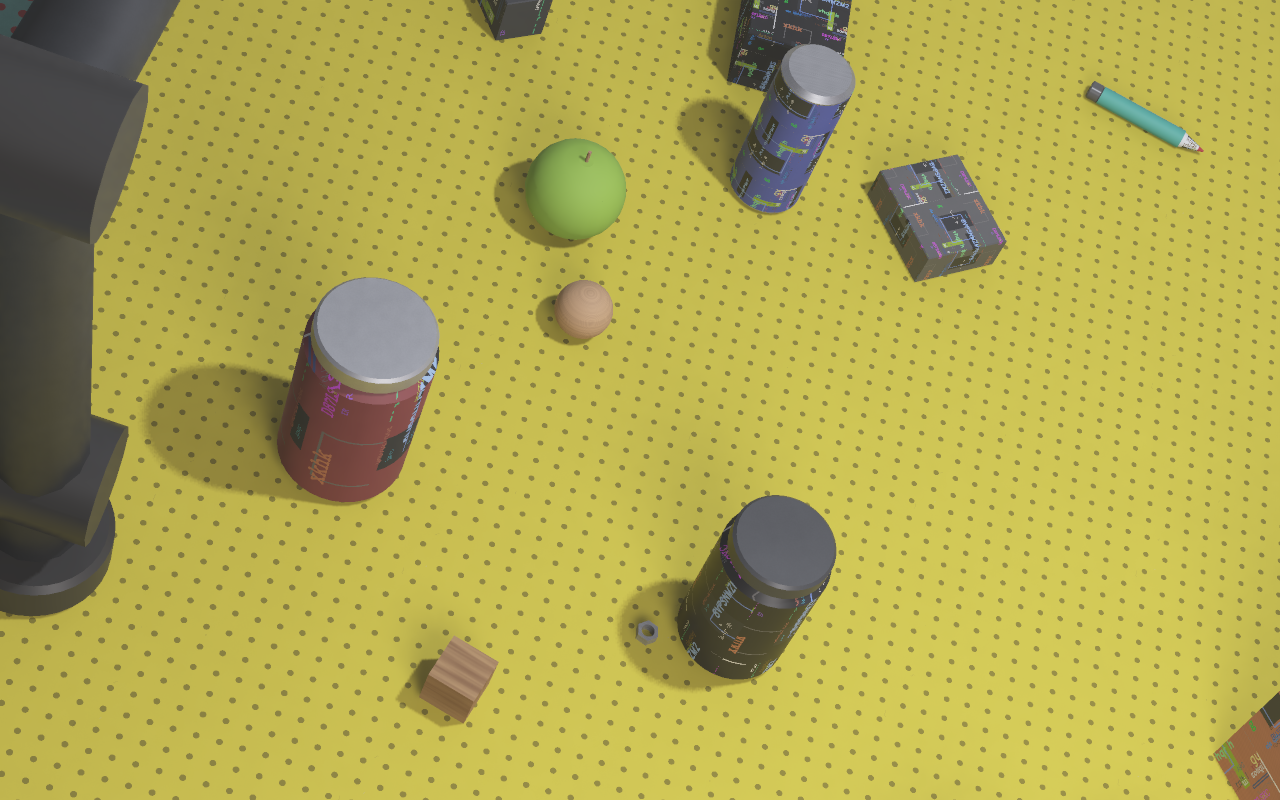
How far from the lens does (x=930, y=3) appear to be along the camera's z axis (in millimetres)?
1980

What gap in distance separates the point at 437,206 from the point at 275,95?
139mm

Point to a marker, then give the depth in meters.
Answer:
[1140,117], 1.955 meters

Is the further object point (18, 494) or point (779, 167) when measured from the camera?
point (779, 167)

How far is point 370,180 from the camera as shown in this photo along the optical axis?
1.75m

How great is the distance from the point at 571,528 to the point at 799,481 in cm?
16.7

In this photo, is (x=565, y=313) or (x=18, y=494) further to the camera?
(x=565, y=313)

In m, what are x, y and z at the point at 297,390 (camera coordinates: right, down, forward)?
(-0.208, -0.006, 1.546)

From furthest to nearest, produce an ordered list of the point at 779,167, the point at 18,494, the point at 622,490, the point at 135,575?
1. the point at 779,167
2. the point at 622,490
3. the point at 135,575
4. the point at 18,494

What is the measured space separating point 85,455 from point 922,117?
761 millimetres

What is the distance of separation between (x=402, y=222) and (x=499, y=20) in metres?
0.19

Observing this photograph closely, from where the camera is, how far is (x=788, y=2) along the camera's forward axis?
1.86 metres

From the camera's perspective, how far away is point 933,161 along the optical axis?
6.077 ft

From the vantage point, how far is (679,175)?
1.82 metres

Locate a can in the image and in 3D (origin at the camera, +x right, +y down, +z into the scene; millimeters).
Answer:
(792, 127), at (105, -187, 1743)

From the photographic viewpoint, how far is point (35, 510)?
143.2 centimetres

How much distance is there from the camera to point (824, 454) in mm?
1727

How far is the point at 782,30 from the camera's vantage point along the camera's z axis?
1.85m

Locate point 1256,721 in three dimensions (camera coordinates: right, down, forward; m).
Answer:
(0.395, 0.206, 1.628)
